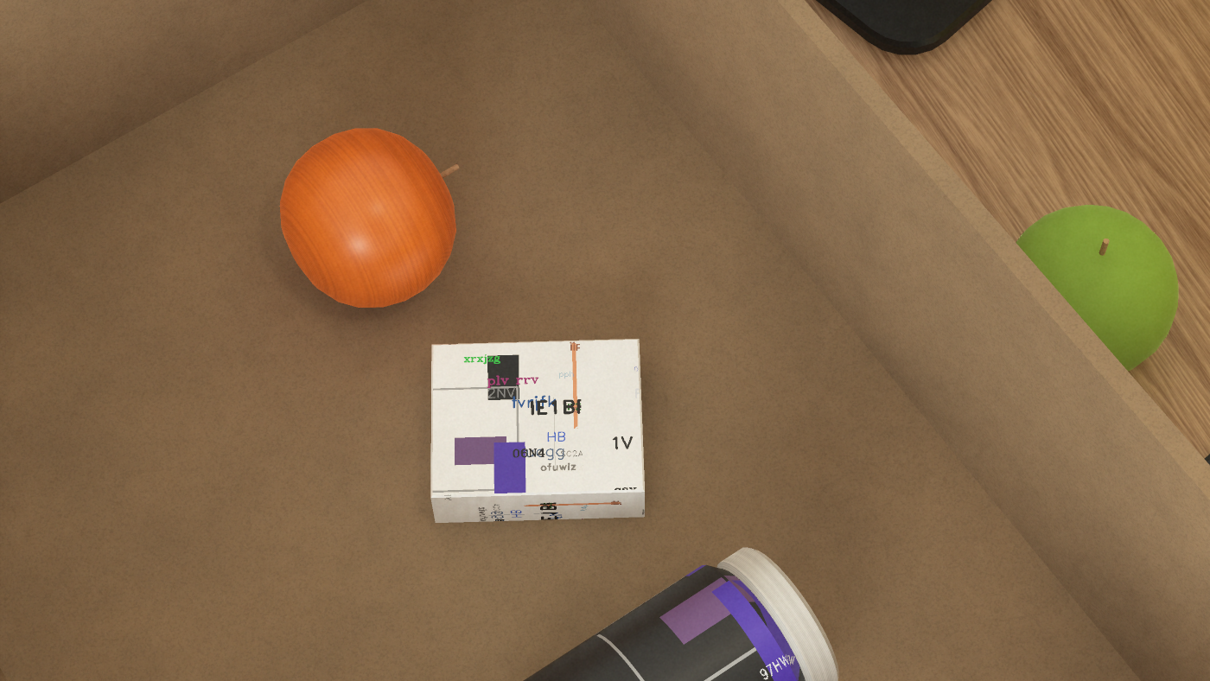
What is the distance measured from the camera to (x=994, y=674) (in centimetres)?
101.7

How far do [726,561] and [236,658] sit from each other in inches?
8.21

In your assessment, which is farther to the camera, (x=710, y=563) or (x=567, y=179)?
(x=567, y=179)

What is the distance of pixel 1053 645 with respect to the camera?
1022 millimetres

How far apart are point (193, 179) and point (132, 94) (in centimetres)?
4.6

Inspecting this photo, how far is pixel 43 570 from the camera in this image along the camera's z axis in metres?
1.041

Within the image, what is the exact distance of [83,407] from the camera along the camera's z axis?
1076 millimetres

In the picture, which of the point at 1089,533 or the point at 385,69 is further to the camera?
the point at 385,69

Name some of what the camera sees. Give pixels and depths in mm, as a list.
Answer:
- box (537, 430): 1038 mm

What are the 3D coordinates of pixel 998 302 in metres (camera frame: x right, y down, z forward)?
(0.148, -0.015, 0.937)

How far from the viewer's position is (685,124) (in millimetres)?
1136

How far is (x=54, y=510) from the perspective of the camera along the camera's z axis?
105.4 cm

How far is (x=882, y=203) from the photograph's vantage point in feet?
3.228

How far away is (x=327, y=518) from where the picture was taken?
1.051 metres

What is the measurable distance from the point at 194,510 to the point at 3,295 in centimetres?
13.9

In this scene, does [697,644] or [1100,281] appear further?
[1100,281]

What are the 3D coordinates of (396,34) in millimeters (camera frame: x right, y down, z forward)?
(-98, -143, 1162)

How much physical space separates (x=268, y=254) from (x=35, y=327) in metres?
0.107
